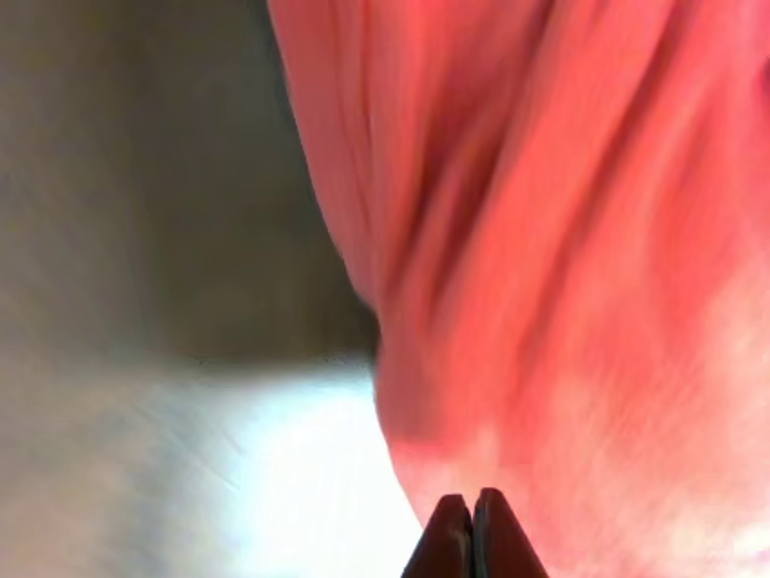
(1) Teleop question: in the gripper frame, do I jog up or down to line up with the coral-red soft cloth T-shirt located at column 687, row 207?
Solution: up
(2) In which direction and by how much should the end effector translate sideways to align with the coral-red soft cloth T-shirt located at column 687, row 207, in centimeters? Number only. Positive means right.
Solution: +5.2
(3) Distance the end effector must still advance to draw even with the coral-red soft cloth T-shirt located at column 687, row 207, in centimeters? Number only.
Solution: 6.6
